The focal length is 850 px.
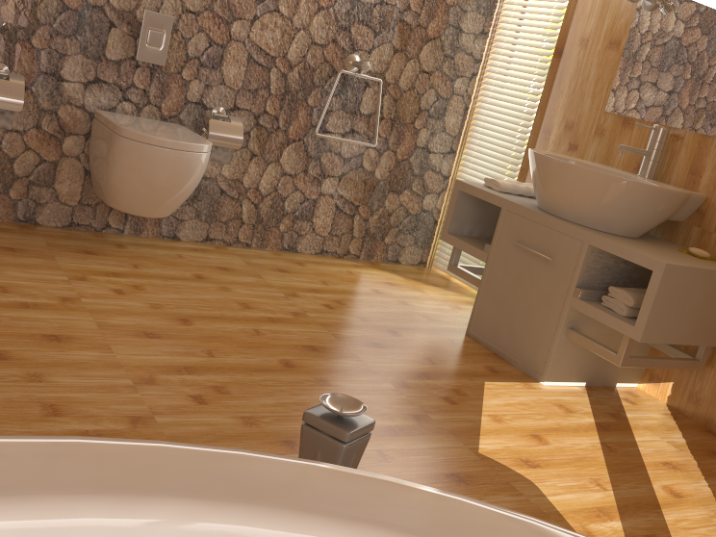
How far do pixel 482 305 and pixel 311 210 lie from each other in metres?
1.06

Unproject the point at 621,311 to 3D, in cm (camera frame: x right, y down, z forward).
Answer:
(88, 14, 286)

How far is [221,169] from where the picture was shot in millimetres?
3750

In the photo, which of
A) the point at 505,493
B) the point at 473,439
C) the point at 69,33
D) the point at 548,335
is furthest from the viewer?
the point at 69,33

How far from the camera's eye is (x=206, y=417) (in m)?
2.15

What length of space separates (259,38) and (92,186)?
939mm

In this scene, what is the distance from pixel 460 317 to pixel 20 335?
192 centimetres

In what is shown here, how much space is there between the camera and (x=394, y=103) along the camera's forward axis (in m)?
4.07

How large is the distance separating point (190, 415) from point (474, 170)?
249cm

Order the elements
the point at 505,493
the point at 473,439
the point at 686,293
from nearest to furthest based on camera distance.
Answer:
the point at 505,493 → the point at 473,439 → the point at 686,293

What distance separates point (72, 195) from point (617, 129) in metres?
2.24

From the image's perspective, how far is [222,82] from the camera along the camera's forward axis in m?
3.63

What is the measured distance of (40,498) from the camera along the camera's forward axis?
0.42m

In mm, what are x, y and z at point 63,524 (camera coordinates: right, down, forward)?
(-145, 126, 419)

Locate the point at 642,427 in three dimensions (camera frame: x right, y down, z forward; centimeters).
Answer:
(96, 54, 287)

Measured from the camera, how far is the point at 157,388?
224cm

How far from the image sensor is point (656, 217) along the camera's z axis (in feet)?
9.86

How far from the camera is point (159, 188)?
3167mm

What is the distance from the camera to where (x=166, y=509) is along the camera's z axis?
442 millimetres

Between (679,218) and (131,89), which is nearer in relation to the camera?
(679,218)

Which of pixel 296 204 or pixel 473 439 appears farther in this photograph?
pixel 296 204

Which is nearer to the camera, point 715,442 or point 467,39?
point 715,442

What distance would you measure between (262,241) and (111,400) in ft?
6.29
